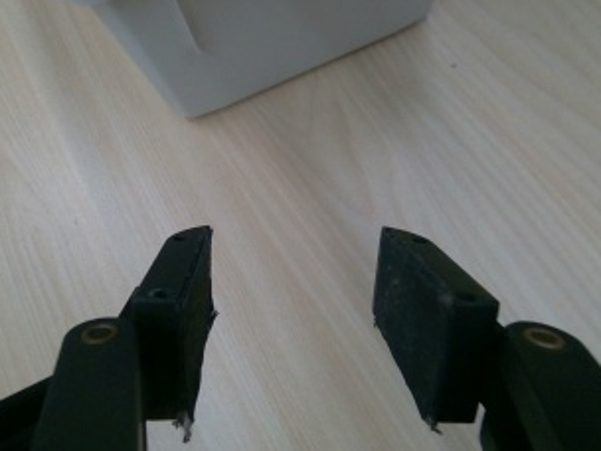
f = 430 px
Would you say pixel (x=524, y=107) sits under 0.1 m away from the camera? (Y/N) N.
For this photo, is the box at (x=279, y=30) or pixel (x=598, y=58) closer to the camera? The box at (x=279, y=30), by the look of it.
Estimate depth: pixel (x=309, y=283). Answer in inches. Pixel (x=309, y=283) sits about 8.9 in away.
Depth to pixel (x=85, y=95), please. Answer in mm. Roughly 248 mm.
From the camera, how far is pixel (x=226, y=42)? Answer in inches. It's 7.4 in away.
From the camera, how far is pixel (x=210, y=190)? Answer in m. About 0.236 m.
